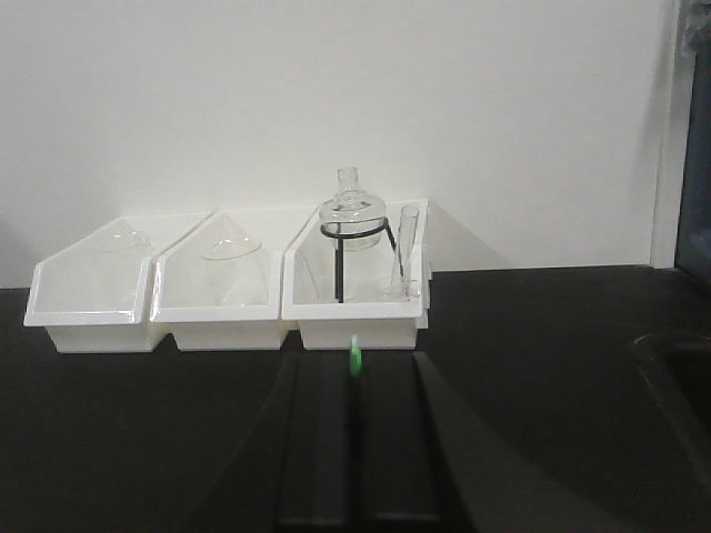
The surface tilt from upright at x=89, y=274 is 11°.
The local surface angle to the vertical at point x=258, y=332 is 11°.
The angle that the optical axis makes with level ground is 23°.
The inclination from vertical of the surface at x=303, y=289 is 12°.
